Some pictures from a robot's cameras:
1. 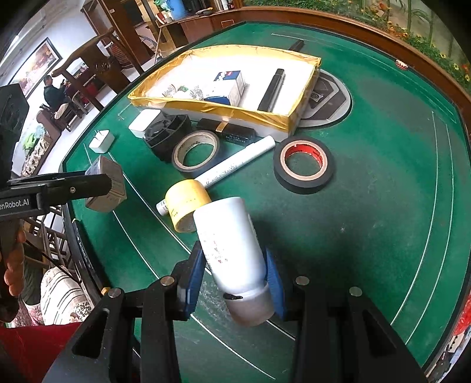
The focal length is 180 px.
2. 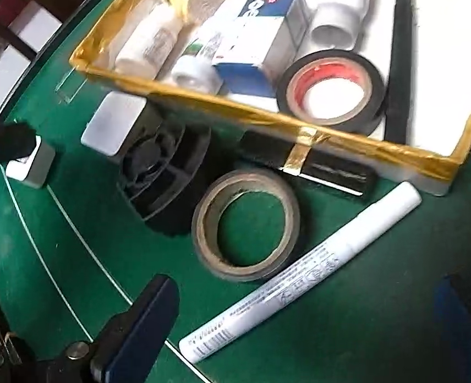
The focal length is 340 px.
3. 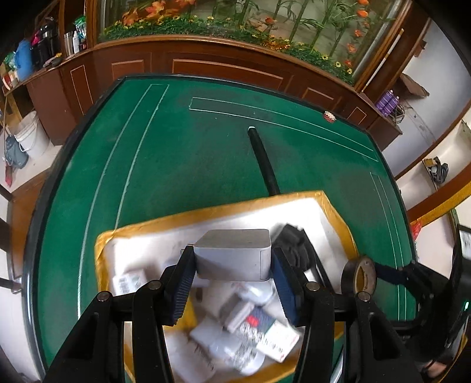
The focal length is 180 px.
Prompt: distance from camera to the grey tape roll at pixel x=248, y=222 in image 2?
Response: The depth at the grey tape roll at pixel x=248, y=222 in image 2 is 18.4 centimetres.

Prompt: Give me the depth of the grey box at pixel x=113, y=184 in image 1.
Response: From the look of it, the grey box at pixel x=113, y=184 in image 1 is 14.5 centimetres from the camera.

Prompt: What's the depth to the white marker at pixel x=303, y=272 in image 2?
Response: Measured from the camera, the white marker at pixel x=303, y=272 in image 2 is 15.1 centimetres away.

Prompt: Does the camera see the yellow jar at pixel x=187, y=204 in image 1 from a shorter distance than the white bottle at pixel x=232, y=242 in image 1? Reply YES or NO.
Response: NO

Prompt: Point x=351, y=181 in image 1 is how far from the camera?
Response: The depth at point x=351, y=181 in image 1 is 16.1 centimetres.

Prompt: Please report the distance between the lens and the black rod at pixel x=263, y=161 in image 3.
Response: The depth of the black rod at pixel x=263, y=161 in image 3 is 27.4 centimetres.

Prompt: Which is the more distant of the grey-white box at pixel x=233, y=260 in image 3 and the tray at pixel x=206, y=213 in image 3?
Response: Between the grey-white box at pixel x=233, y=260 in image 3 and the tray at pixel x=206, y=213 in image 3, the one lying at greater depth is the tray.

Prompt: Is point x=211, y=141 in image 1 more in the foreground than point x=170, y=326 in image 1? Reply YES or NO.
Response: NO

